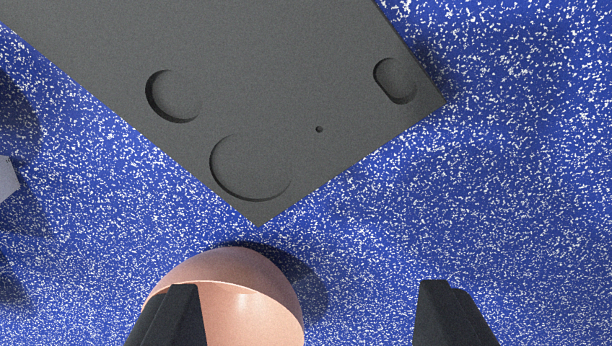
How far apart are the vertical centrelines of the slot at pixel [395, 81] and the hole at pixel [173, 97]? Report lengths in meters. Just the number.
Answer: 0.11
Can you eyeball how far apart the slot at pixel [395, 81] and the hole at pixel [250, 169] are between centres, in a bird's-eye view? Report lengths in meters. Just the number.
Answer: 0.09
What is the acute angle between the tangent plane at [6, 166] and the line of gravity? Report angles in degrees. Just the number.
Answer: 0
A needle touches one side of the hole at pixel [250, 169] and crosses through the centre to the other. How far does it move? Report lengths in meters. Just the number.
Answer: 0.05
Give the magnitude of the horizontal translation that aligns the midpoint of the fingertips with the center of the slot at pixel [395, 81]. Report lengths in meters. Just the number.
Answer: 0.03
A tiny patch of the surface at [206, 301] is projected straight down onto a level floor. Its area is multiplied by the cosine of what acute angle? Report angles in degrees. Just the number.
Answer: 51
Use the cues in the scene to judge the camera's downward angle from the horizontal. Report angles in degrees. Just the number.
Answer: 55
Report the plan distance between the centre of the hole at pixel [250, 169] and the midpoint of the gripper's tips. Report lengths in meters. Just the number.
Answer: 0.07
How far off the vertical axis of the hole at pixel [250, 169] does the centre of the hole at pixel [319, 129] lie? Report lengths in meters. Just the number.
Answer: 0.05
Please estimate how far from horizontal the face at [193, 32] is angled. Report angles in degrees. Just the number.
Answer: 0
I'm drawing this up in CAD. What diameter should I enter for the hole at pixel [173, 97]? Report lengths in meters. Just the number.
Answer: 0.03
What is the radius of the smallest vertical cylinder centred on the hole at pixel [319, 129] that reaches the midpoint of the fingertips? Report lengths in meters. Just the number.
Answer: 0.02
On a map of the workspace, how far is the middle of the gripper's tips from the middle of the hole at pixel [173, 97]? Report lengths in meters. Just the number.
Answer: 0.08
